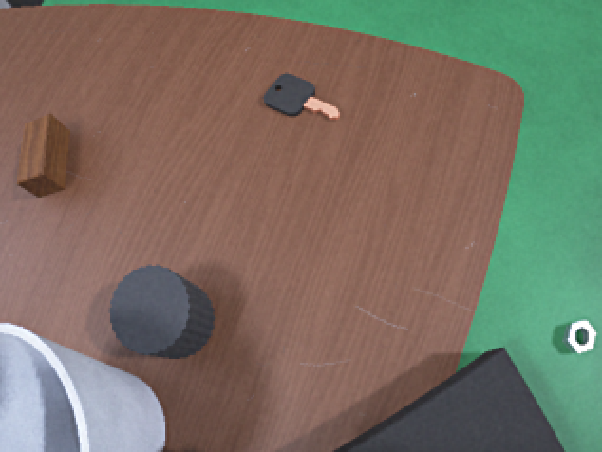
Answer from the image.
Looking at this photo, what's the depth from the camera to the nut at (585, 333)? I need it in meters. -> 0.167 m
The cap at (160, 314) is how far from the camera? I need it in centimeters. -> 16.4 cm
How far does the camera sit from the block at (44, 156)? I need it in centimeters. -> 21.2 cm
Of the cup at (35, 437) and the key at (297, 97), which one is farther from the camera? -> The key
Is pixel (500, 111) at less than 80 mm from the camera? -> No
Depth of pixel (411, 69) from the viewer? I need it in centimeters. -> 22.5 cm
